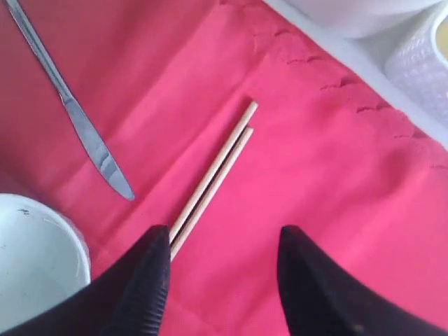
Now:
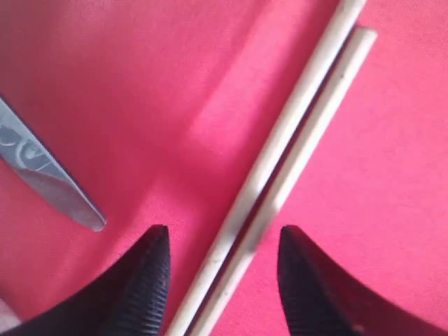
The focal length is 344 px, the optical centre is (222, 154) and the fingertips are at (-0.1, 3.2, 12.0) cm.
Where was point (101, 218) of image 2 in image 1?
[132, 194]
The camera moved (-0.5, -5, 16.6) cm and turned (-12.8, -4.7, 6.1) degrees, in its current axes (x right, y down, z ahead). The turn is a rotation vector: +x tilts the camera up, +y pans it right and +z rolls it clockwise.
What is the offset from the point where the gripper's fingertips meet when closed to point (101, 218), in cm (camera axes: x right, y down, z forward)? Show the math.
Match in image 1: (132, 194)
Lens distortion: small
Without the rotation = (132, 194) rotated by (12.8, 4.7, -6.1) degrees = (162, 125)
Shift in y = 125 - 218 = -93 px
Pixels from centre = 125 - 154 = -29 px
Depth = (focal length * move down - pixels from centre * move ahead) / shift = (344 * (-5) - (-29) * 16.6) / (-93) = (-1720 - (-481.4)) / (-93) = -1238.6 / (-93) = 13.3 cm
Right of the camera = (x - centre x) * depth / focal length = (101 - 222) * 13.3 / 344 = -4.7 cm
Down from the camera = (y - centre y) * depth / focal length = (218 - 154) * 13.3 / 344 = 2.5 cm
Offset = (right, down, depth) - fingertips = (-4.7, 2.5, 13.3) - (-0.1, 3.2, 12.0) = (-4.6, -0.7, 1.3) cm
Would the fingertips close on that exact spot? no
